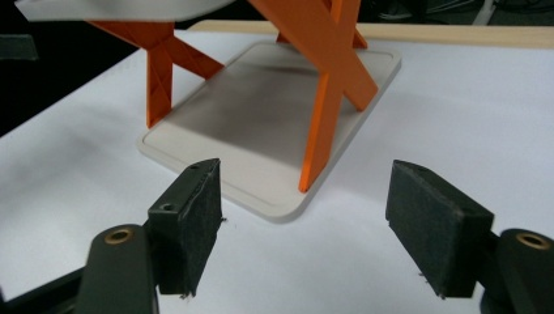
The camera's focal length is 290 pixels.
the spot at [312, 212]-the base plate at [261, 111] closer to camera	spot at [312, 212]
the spot at [521, 225] z-depth (meters)	0.185
the spot at [93, 152] depth (meters)	0.376
d(the base plate at [261, 111], the spot at [521, 225]) (meters)	0.248
farther object (the spot at [482, 238] | the spot at [450, 174])	spot at [450, 174]
the spot at [451, 68] distance to camera (meters)	0.310
